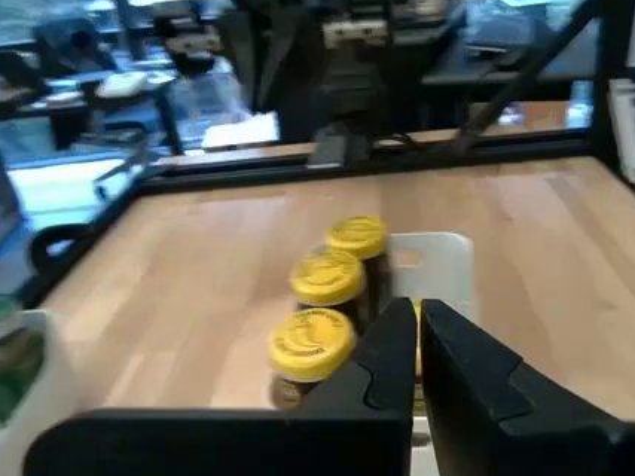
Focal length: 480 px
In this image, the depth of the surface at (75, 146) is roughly 316.3 cm.
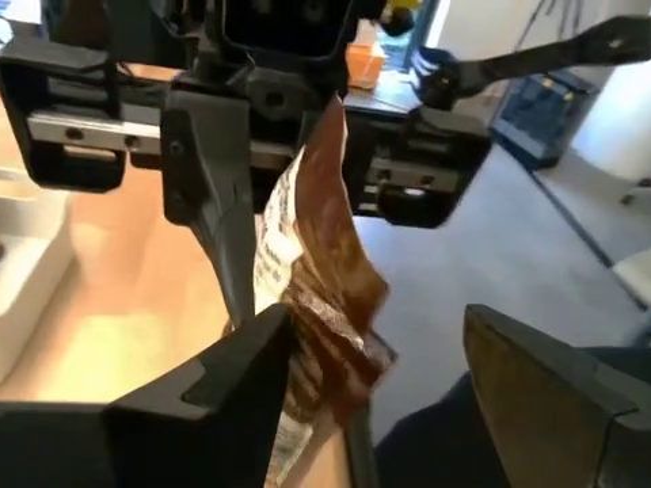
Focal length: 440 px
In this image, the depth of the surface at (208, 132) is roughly 15.2 cm.
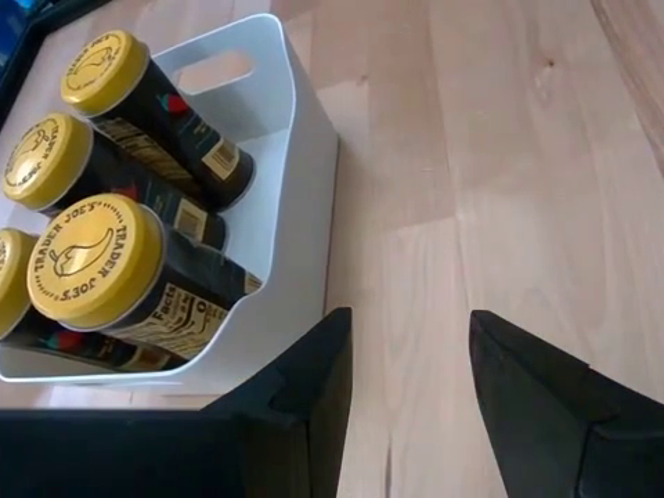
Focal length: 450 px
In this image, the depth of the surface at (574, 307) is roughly 18.6 cm.
